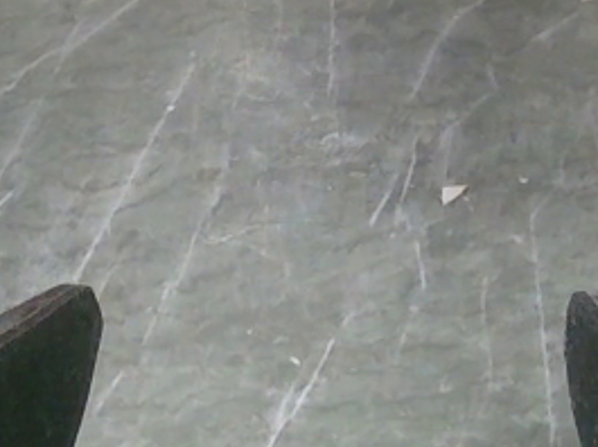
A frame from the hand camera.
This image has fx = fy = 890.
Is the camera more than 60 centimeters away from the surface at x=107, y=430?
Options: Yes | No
No
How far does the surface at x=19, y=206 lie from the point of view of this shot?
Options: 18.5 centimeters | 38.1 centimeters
38.1 centimeters
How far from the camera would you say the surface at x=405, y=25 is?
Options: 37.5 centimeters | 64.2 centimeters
37.5 centimeters
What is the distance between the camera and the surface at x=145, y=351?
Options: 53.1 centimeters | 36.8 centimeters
36.8 centimeters
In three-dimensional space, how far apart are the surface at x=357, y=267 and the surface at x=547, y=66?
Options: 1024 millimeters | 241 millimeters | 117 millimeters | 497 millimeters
117 millimeters
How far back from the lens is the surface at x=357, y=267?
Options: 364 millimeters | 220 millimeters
364 millimeters
